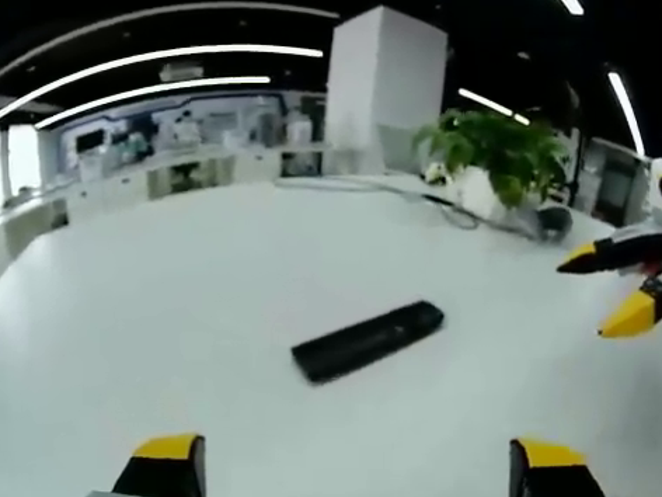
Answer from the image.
the black remote control, width
Use cm.

about 3.8 cm

The black remote control is how far from the camera? Use cm.

about 25.3 cm

